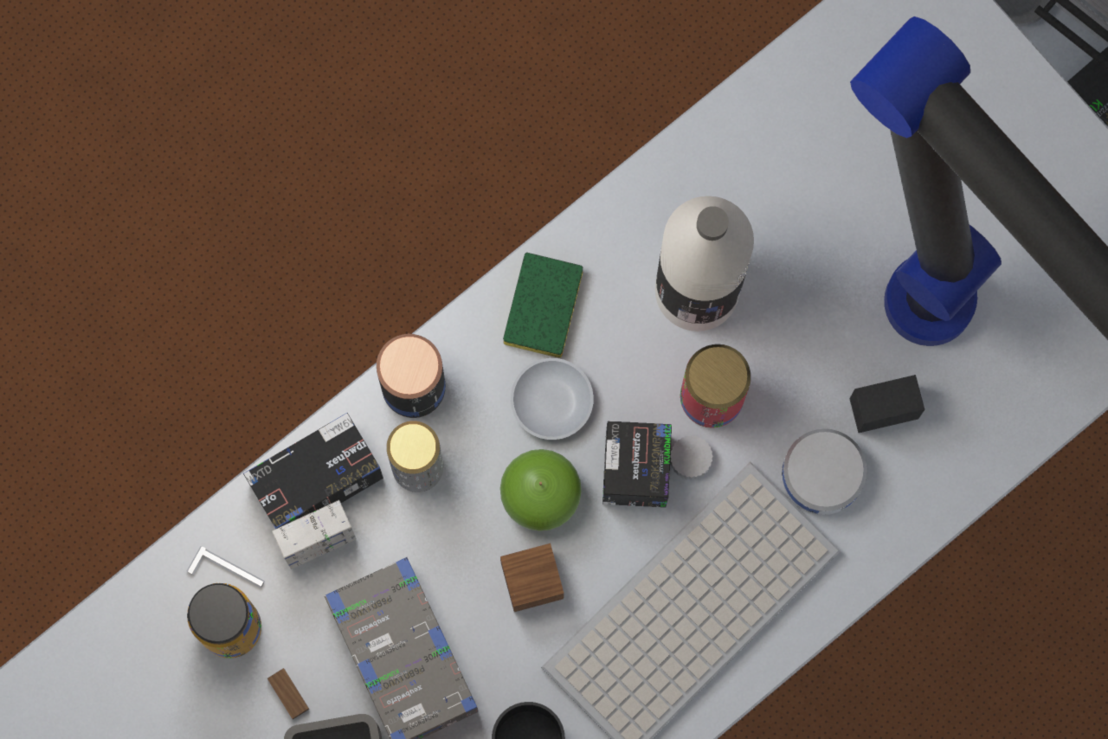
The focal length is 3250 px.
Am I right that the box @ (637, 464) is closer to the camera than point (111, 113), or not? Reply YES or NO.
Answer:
YES.
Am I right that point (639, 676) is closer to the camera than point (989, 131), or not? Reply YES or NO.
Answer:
NO.
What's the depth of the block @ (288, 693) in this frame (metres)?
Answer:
3.28
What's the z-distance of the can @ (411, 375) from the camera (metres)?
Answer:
3.23
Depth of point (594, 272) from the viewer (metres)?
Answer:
3.38
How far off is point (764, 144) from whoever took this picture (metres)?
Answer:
3.40
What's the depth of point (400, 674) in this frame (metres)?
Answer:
3.24
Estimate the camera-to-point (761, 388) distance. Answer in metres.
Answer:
3.36
